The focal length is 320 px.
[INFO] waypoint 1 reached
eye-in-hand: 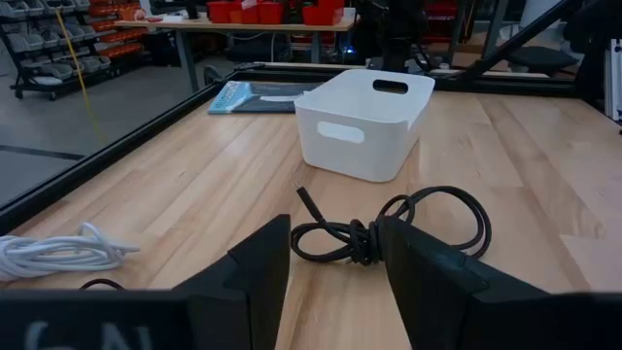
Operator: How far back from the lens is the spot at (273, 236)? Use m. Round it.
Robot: The distance between the camera and the spot at (273, 236) comes out to 0.09 m.
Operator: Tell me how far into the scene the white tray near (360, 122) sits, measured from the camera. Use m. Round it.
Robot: The estimated depth of the white tray near (360, 122) from the camera is 0.36 m.
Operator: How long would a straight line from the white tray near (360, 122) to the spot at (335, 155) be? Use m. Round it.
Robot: The white tray near (360, 122) and the spot at (335, 155) sit about 0.06 m from each other.
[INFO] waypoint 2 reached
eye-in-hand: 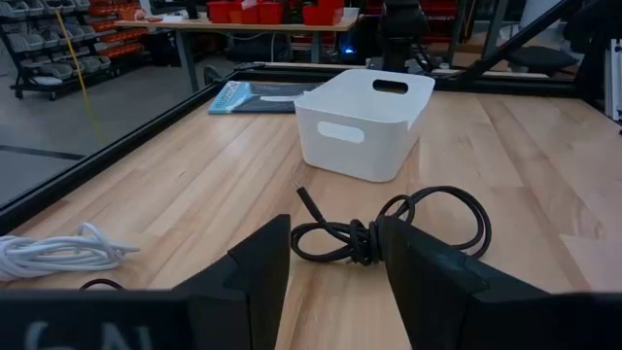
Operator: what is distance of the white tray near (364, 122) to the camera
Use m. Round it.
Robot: By my estimate, the white tray near (364, 122) is 0.35 m from the camera.
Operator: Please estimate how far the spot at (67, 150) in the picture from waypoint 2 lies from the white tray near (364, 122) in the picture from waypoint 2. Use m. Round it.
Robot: Taking depth into account, the spot at (67, 150) in the picture from waypoint 2 and the white tray near (364, 122) in the picture from waypoint 2 are 2.93 m apart.
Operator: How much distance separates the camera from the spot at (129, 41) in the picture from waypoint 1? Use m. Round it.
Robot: The distance between the lens and the spot at (129, 41) in the picture from waypoint 1 is 4.32 m.
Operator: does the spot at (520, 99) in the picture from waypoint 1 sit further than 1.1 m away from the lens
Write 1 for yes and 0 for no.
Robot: 0
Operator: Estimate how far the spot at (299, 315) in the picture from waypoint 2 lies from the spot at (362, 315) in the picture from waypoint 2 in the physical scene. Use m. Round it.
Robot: Taking depth into account, the spot at (362, 315) in the picture from waypoint 2 and the spot at (299, 315) in the picture from waypoint 2 are 0.05 m apart.
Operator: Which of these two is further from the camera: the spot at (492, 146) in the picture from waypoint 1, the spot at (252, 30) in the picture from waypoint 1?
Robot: Between the spot at (492, 146) in the picture from waypoint 1 and the spot at (252, 30) in the picture from waypoint 1, the more distant from the lens is the spot at (252, 30) in the picture from waypoint 1.
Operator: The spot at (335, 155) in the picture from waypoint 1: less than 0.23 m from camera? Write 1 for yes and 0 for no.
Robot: 0
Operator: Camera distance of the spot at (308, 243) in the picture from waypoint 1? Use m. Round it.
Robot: The distance from the camera to the spot at (308, 243) in the picture from waypoint 1 is 0.30 m.
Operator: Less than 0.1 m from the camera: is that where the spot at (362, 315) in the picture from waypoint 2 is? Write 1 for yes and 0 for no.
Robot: 0
